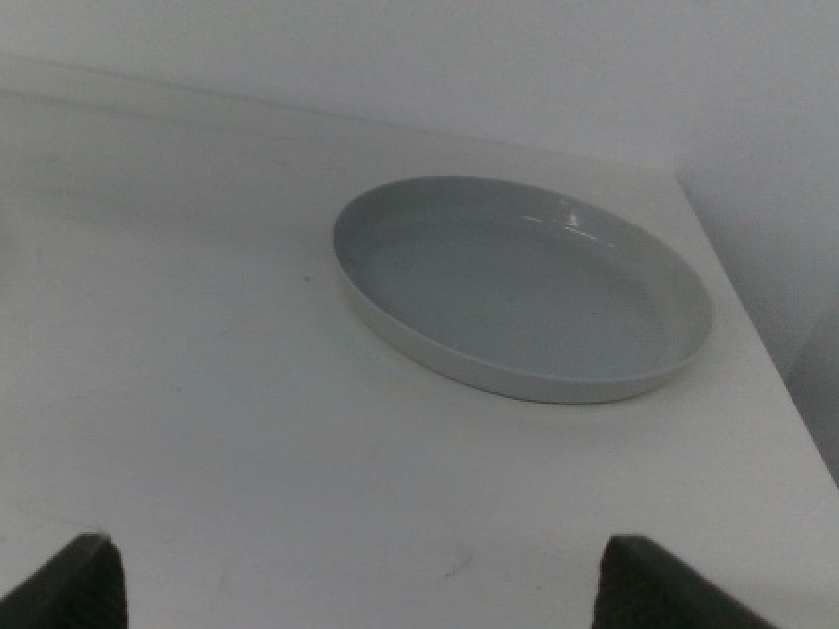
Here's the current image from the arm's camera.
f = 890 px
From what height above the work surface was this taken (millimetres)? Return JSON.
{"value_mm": 221}
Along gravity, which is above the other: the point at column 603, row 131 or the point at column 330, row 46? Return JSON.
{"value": "point at column 330, row 46"}
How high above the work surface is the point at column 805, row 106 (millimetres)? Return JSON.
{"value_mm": 58}
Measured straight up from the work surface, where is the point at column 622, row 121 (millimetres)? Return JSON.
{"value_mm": 28}
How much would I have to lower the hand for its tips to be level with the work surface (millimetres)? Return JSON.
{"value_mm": 127}
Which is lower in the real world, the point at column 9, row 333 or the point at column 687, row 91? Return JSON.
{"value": "point at column 9, row 333"}
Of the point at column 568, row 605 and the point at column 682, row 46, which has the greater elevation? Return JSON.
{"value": "point at column 682, row 46"}
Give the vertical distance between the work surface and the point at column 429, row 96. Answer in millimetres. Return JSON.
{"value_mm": 22}
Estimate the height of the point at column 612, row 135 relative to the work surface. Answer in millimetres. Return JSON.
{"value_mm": 17}
